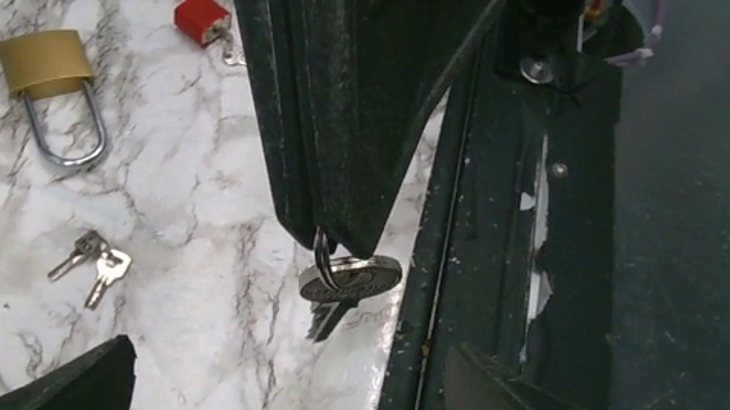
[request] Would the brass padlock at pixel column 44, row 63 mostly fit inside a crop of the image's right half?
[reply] no
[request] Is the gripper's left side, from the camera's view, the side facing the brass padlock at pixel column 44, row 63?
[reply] yes
